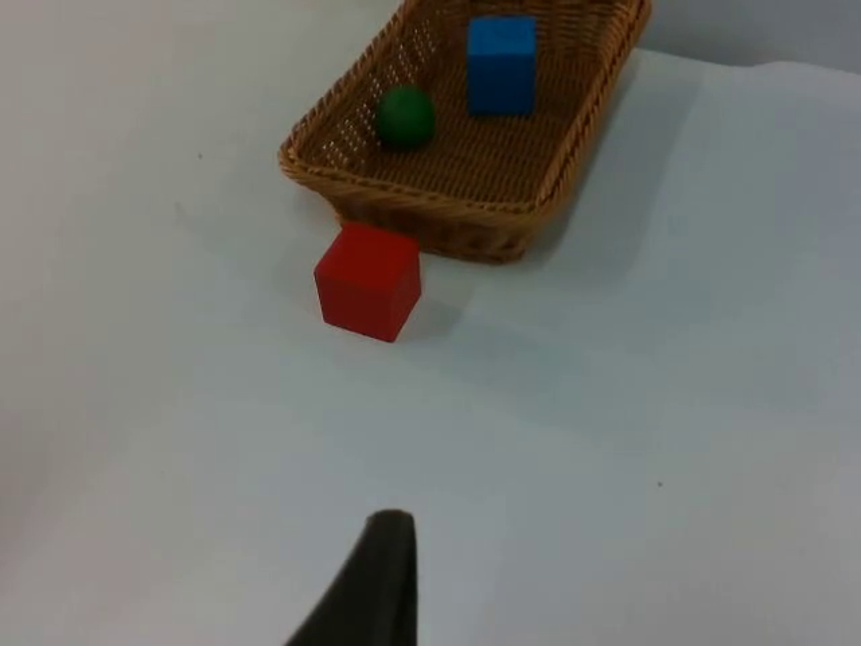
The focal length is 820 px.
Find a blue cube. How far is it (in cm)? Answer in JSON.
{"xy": [501, 47], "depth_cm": 59.7}
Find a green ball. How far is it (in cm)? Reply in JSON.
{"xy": [405, 111], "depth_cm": 58.9}
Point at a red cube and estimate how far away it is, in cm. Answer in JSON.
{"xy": [369, 276], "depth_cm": 47.8}
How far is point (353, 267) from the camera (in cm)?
48.3
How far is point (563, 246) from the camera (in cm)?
56.0
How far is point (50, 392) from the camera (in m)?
0.489
